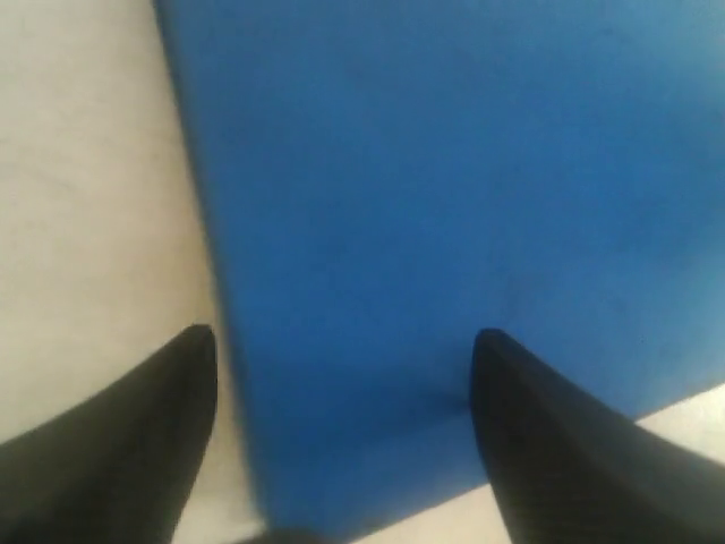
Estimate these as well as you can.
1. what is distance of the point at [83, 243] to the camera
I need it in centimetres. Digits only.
13.6
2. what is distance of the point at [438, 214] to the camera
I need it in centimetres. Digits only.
16.9
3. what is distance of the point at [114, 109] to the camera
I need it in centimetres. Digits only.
14.3
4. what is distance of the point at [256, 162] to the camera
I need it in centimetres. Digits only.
15.3
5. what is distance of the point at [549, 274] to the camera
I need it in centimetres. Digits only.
17.9
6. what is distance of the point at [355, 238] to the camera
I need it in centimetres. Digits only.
15.9
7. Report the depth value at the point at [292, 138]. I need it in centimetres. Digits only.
15.7
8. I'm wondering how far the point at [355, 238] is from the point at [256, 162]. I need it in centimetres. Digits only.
3.4
